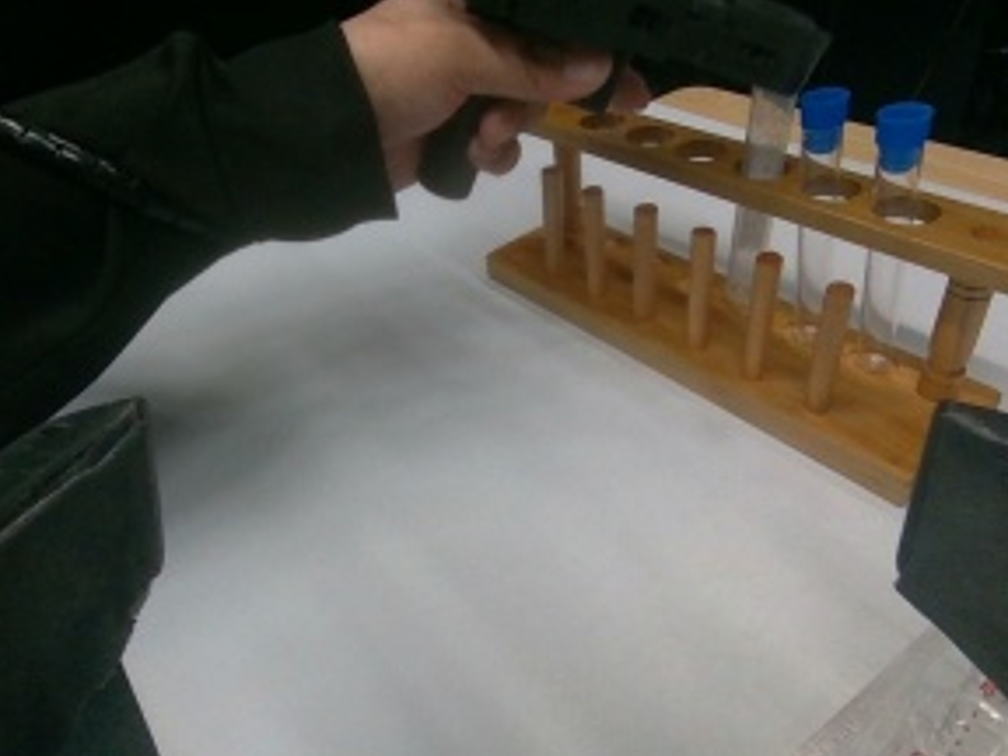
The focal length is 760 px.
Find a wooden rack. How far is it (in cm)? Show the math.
Location: (638, 292)
Endpoints: (542, 201), (968, 362)
Size in pixels = √((968 − 542)² + (362 − 201)²) = 455 px
True size ≈ 19.3 cm
Distance = focal length × true size ÷ size in pixels = 760 × 19.3 ÷ 455 = 32.2 cm
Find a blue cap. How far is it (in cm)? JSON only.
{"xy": [901, 120], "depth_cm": 25.3}
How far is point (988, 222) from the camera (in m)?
0.262
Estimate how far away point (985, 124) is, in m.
1.480
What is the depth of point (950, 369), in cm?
28.5
